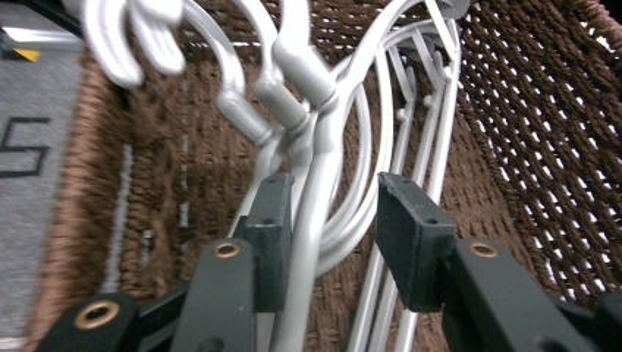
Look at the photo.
distance camera the surface at (96, 125) Answer: About 3.7 inches
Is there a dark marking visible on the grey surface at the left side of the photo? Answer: Yes, a dark angular marking is visible on the grey surface at the left.
depth from camera for the basket seen at (536, 123) Answer: About 8.8 inches
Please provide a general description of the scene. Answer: A dark gripper with two jaws reaches into a brown woven basket containing several white hangers. The hangers are bunched together, with their curved parts overlapping. A grey surface with a dark marking is visible to the left of the basket.
Depth to the surface at (103, 144), please. Answer: About 3.9 inches
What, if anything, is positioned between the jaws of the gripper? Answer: A white hanger is positioned between the gripper's jaws.
